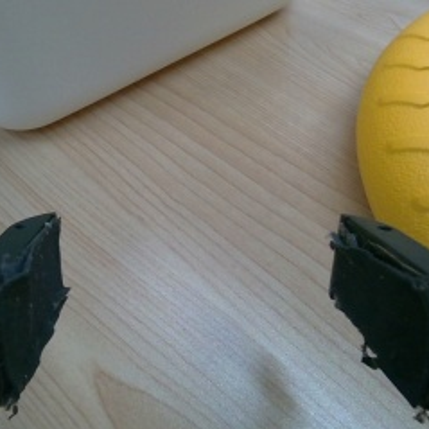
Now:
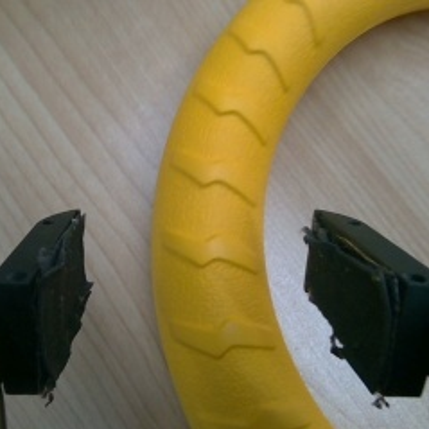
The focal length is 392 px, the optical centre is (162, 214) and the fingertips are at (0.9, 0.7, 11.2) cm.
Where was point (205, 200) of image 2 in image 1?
out of view
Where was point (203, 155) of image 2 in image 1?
[425, 134]
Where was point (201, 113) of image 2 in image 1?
[401, 111]
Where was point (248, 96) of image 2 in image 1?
out of view
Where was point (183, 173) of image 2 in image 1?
[411, 150]
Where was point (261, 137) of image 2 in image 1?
out of view
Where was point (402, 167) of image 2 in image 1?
out of view
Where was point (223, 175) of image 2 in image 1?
out of view
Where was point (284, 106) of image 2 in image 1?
out of view
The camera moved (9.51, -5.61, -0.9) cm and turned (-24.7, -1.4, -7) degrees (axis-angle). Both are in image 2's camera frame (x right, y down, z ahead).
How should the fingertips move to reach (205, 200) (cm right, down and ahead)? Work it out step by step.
Same point in image 1: out of view, so can't triangulate
Depth by eye ≈ 12.6 cm
Right of the camera = (x - centre x) · depth / focal length = (205 - 162) · 12.6 / 392 = 1.4 cm
Down from the camera = (y - centre y) · depth / focal length = (200 - 214) · 12.6 / 392 = -0.5 cm
Offset = (right, down, depth) - fingertips = (1.4, -0.5, 12.6) - (0.9, 0.7, 11.2) = (0.5, -1.2, 1.4) cm
Between the fingers? no
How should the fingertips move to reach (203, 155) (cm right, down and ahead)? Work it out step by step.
Same point in image 1: (425, 134)
Lens distortion: small
With the camera's turn undone = (425, 134) rotated by (24.7, 1.4, 7) degrees = (513, -32)
Parallax in x = 513 - 203 = 310 px
Pixels from centre = 513 - 162 = 351 px
Depth = (focal length · move right - pixels from centre · move ahead) / parallax = (392 · 9.51 - 351 · (-0.9)) / 310 = (3727.92 - (-315.9)) / 310 = 4043.82 / 310 = 13.0 cm
Right of the camera = (x - centre x) · depth / focal length = (203 - 162) · 13.0 / 392 = 1.4 cm
Down from the camera = (y - centre y) · depth / focal length = (155 - 214) · 13.0 / 392 = -2.0 cm
Offset = (right, down, depth) - fingertips = (1.4, -2.0, 13.0) - (0.9, 0.7, 11.2) = (0.5, -2.7, 1.8) cm
Between the fingers? no
